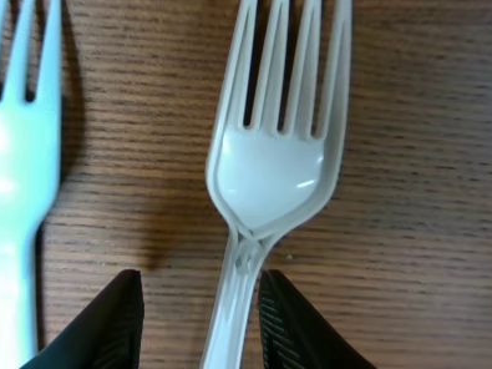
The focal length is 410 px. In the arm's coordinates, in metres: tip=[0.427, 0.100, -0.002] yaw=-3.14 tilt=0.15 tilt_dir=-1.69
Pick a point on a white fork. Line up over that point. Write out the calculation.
White fork: pixel (272, 165)
Where the gripper would land: (201, 261)
Offset right in the picture: about 0.015 m
Offset up in the picture: about 0.032 m
Picture right, in the arm's axes = (cos(yaw), sin(yaw)) = (cos(-3.14), sin(-3.14)) = (-1.000, -0.002)
Picture up, in the arm's axes = (-sin(yaw), cos(yaw)) = (0.002, -1.000)
Move = offset right * picture right + offset up * picture up = 0.015 * (-1.000, -0.002) + 0.032 * (0.002, -1.000) = (-0.015, -0.032) m
New position = tip + move = (0.427, 0.100) + (-0.015, -0.032) = (0.412, 0.068) m
Distance to move = sqrt((-0.015)^2 + (-0.032)^2) = 0.035 m
Already lined up (within 0.02 m)? 0.035 >= 0.02, so no
